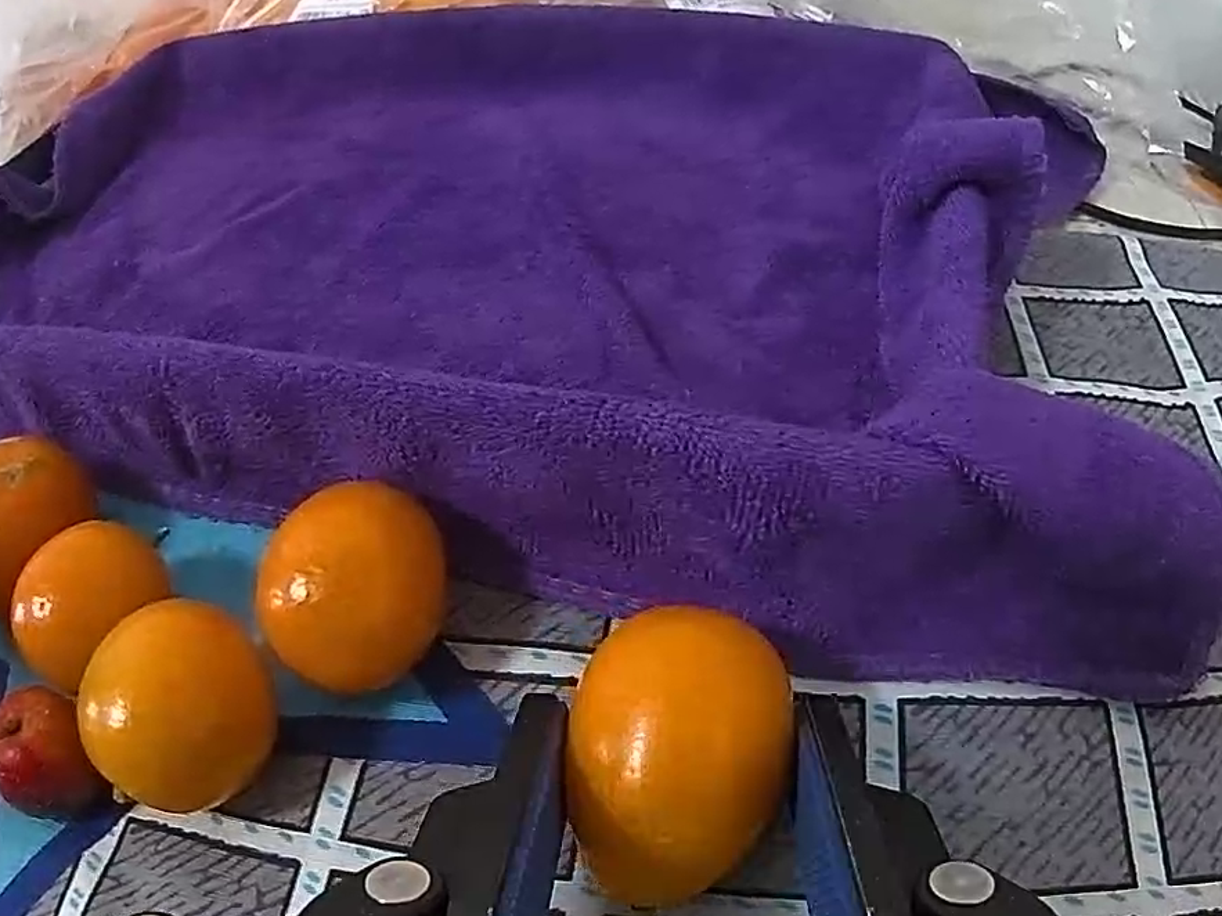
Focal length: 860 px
[request] In which direction, rightward or leftward from the camera, would a sideways sweep of the oval orange fruit at pixel (681, 709) bring it into contact with the small red fruit at pixel (36, 758)?
[reply] leftward
[request] The small red fruit at pixel (36, 758) lands on which side, right or left, if the image is flipped top-to-bottom?
[reply] left
